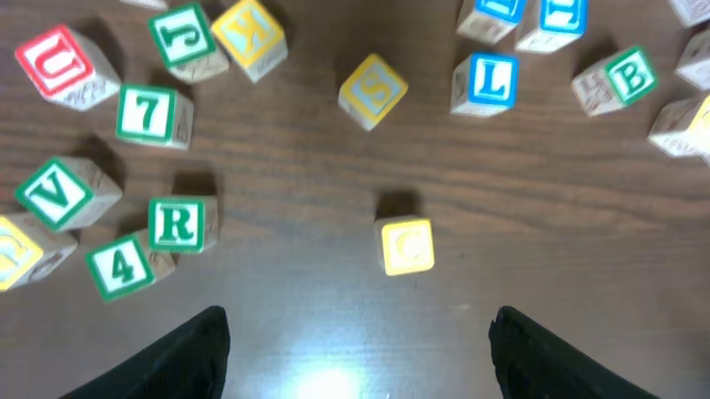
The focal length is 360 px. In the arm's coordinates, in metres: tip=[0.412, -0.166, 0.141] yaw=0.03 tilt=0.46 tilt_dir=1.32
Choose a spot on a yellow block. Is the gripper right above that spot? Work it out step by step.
Yellow block: pixel (20, 253)
Going straight down, the gripper lands at: (326, 247)
Gap right in the picture ≈ -0.166 m
Gap up in the picture ≈ 0.003 m
Picture right, in the arm's axes = (cos(yaw), sin(yaw)) = (cos(0.03), sin(0.03)) = (1.000, 0.030)
Picture up, in the arm's axes = (-sin(yaw), cos(yaw)) = (-0.030, 1.000)
Move = gap right × picture right + gap up × picture up = -0.166 × (1.000, 0.030) + 0.003 × (-0.030, 1.000) = (-0.166, -0.002) m
New position = tip + move = (0.412, -0.166) + (-0.166, -0.002) = (0.246, -0.168) m
Distance to move = √((-0.166)² + (-0.002)²) = 0.166 m
Lined up (within 0.02 m)? 0.166 ≥ 0.02, so no
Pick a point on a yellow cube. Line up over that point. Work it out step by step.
Yellow cube: pixel (373, 90)
Going straight down, the gripper lands at: (326, 247)
Gap right in the picture ≈ 0.025 m
Gap up in the picture ≈ 0.096 m
Picture right, in the arm's axes = (cos(yaw), sin(yaw)) = (cos(0.03), sin(0.03)) = (1.000, 0.030)
Picture up, in the arm's axes = (-sin(yaw), cos(yaw)) = (-0.030, 1.000)
Move = gap right × picture right + gap up × picture up = 0.025 × (1.000, 0.030) + 0.096 × (-0.030, 1.000) = (0.022, 0.097) m
New position = tip + move = (0.412, -0.166) + (0.022, 0.097) = (0.434, -0.069) m
Distance to move = √(0.022² + 0.097²) = 0.099 m
Already lined up (within 0.02 m)? 0.099 ≥ 0.02, so no
